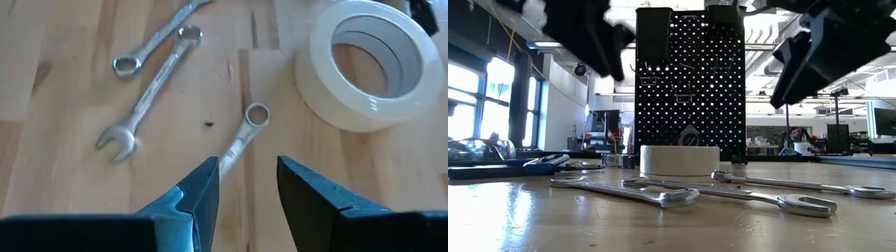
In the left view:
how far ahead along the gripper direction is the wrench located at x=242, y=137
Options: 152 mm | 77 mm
77 mm
